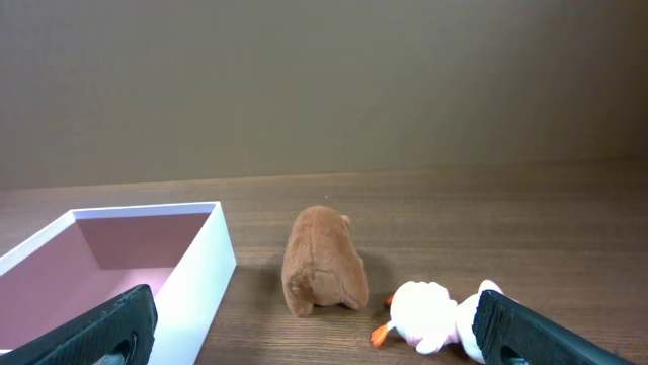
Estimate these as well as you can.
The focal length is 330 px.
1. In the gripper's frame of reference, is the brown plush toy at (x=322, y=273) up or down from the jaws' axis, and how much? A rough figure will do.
129 mm down
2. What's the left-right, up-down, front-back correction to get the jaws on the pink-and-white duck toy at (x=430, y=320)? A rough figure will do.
88 mm to the right / 141 mm down / 122 mm forward
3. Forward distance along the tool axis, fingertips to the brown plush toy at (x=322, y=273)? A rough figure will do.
166 mm
